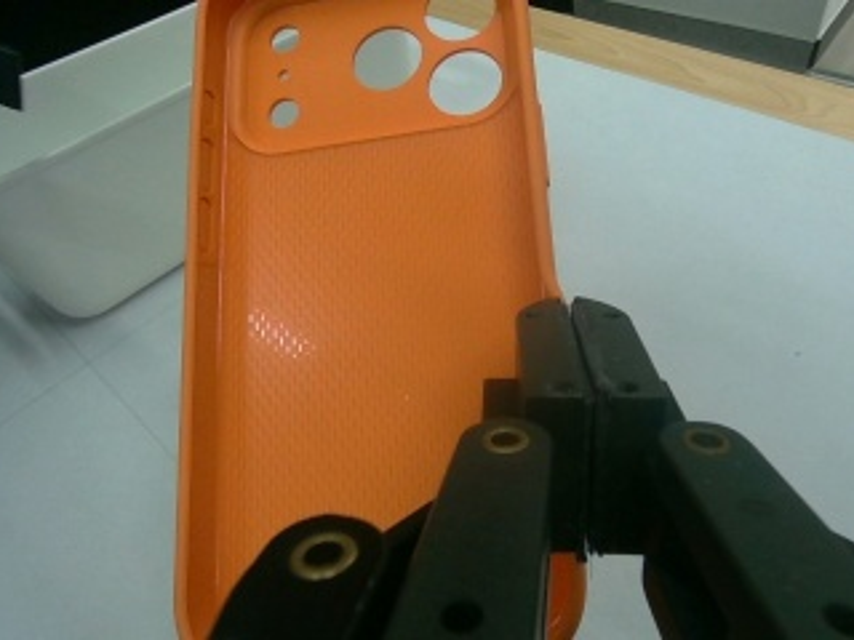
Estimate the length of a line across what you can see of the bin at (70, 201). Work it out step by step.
Actual span ≈ 15.1 cm
Edges: (72, 54), (72, 316)
Span in pixels = 316 − 54 = 262 px
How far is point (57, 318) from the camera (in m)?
0.33
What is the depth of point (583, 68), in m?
0.45
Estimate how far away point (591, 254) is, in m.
0.32
